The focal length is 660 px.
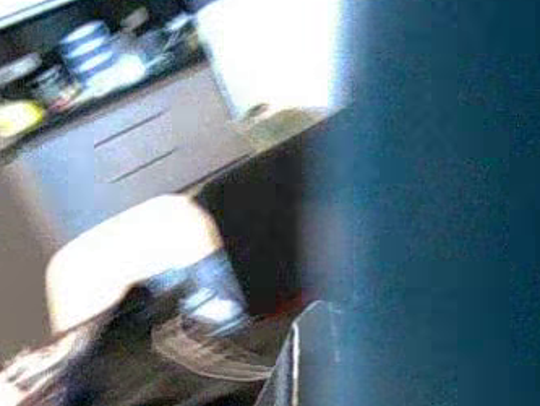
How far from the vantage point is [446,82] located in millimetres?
72

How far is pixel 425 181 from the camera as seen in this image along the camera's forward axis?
0.198 ft

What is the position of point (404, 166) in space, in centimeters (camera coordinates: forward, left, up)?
(6.0, -1.2, 0.3)

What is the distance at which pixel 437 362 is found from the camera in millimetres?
53

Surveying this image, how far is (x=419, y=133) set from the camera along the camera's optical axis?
68 millimetres

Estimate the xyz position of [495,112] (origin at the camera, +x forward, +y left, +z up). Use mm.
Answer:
(71, -24, 10)

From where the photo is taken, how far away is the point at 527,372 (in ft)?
0.233

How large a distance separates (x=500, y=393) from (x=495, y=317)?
26 millimetres

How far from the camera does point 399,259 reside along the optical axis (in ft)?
0.165

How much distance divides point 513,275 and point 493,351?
1.2 cm

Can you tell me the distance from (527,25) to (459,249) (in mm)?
36

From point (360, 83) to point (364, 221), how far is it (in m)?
0.013

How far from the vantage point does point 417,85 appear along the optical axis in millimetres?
62

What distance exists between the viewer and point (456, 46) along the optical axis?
0.072 metres

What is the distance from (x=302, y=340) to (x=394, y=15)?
0.061 meters

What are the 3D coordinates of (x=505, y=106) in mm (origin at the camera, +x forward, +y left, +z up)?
(71, -25, 10)

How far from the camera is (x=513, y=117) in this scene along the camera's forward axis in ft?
0.231
